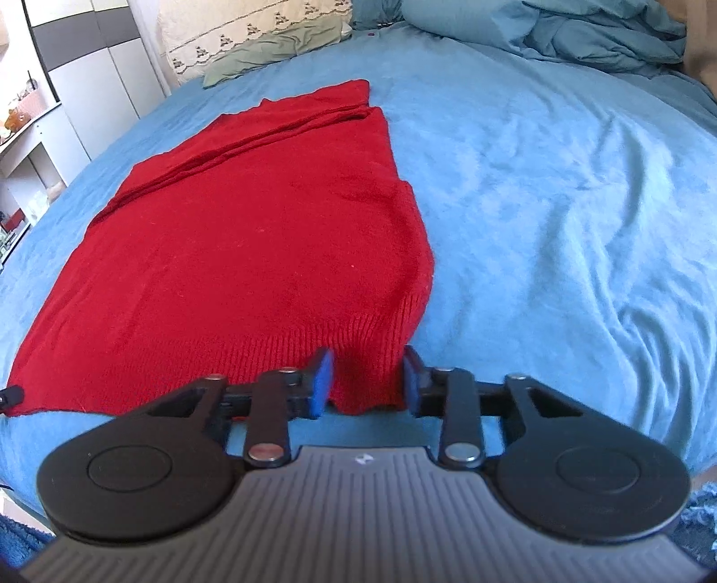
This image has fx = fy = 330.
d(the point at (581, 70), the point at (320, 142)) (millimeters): 479
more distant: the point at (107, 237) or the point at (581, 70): point at (581, 70)
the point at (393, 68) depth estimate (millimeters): 591
